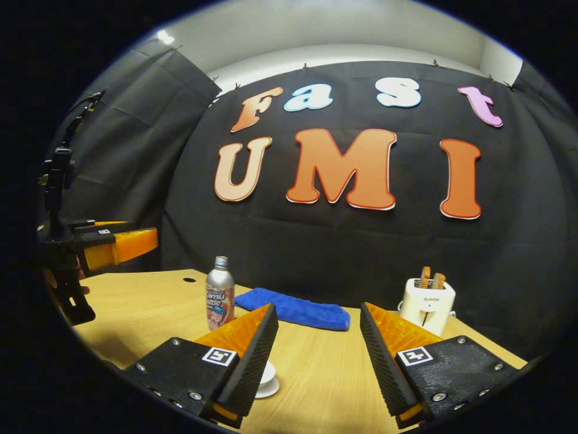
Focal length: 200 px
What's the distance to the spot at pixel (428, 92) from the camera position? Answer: 18.2 inches.
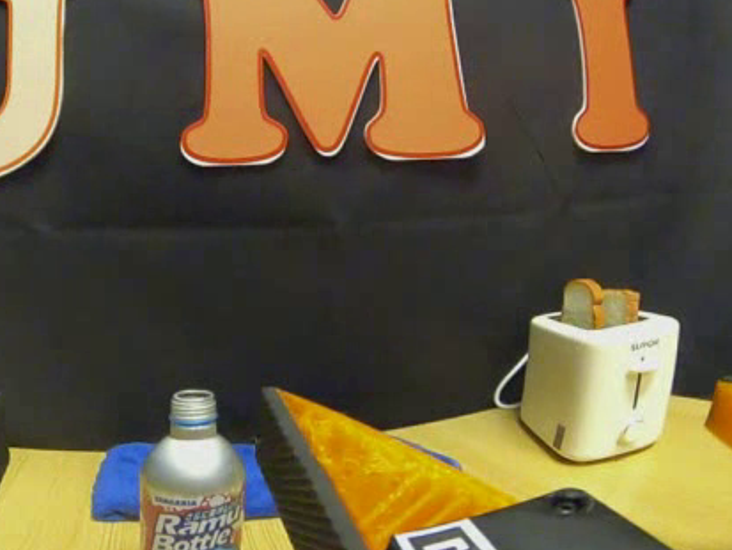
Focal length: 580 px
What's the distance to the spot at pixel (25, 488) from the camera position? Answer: 18.6 inches.
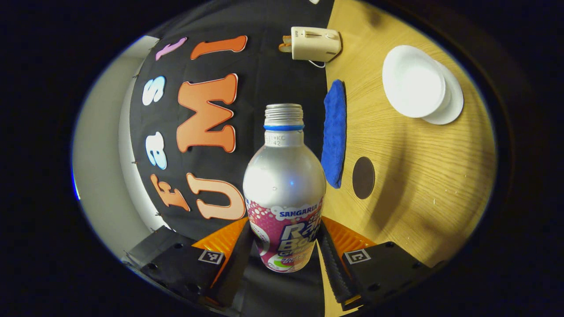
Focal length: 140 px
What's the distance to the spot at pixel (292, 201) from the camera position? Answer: 3.1 inches.
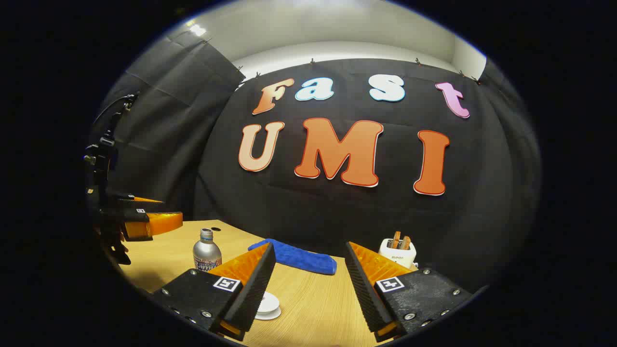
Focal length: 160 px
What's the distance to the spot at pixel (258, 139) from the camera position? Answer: 32.4 inches.
